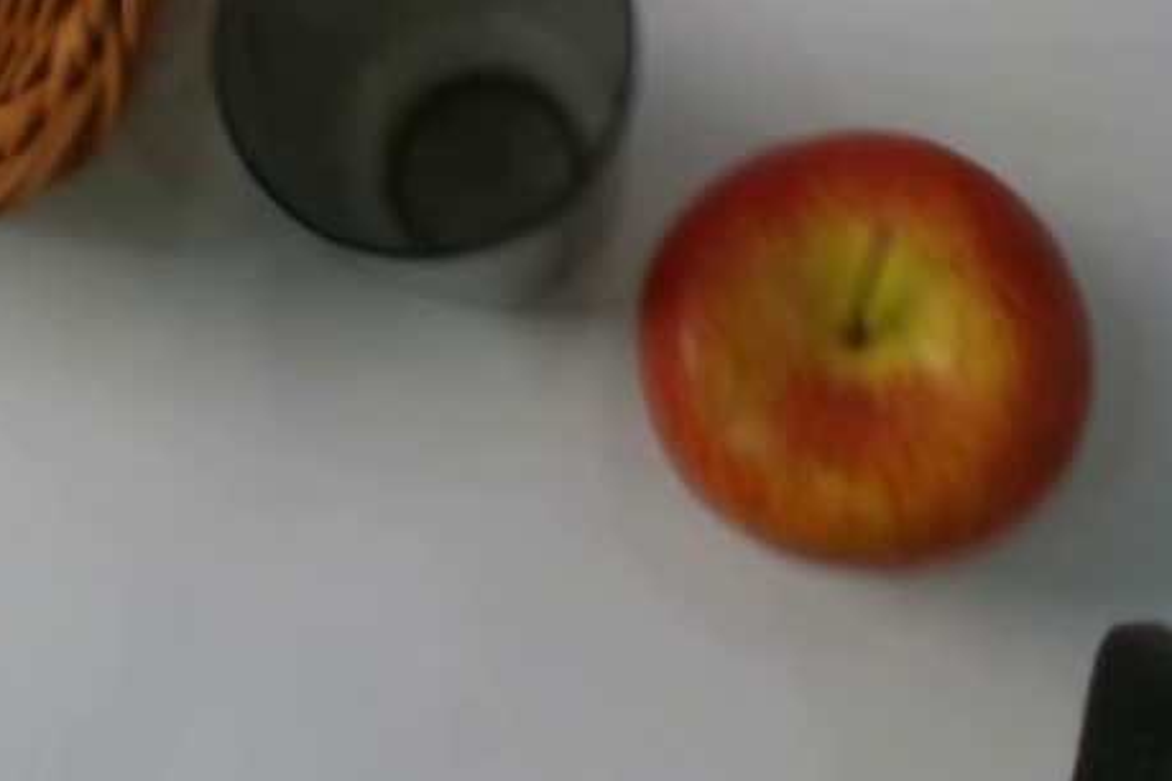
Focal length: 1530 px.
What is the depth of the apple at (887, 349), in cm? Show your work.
Real size ≈ 7.5 cm
Opposite edges: (642, 349), (1091, 349)
Size in the image = 1091 - 642 = 449 px
Distance = focal length · real size / size in the image = 1530 · 7.5 / 449 = 25.6 cm
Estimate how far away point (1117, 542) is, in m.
0.314
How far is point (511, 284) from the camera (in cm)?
31.9
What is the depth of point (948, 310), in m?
0.257
